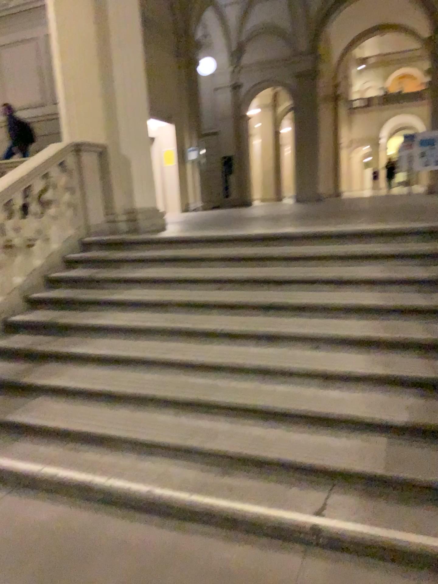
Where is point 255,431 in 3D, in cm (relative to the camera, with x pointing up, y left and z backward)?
(-84, -22, -278)

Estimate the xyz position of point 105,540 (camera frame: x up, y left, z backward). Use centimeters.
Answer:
(-128, 57, -243)

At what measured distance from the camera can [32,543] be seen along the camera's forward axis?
244cm

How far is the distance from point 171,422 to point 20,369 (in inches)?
53.0

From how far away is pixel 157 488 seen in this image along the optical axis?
2643 millimetres

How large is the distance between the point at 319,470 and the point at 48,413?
1.82m

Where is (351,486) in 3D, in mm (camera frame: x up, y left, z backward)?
(-1026, -683, -2479)

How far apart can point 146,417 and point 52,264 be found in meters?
2.50

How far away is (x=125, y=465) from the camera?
285cm

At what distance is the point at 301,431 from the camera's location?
8.96ft

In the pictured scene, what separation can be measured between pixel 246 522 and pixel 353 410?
2.82 feet

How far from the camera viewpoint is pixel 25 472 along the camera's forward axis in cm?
294

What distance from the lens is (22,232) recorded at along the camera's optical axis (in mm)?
4594

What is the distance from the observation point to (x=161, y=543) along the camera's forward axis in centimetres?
239

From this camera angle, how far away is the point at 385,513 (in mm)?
2283

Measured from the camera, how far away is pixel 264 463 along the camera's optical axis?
2738mm

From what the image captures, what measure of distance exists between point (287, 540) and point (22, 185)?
12.4 ft
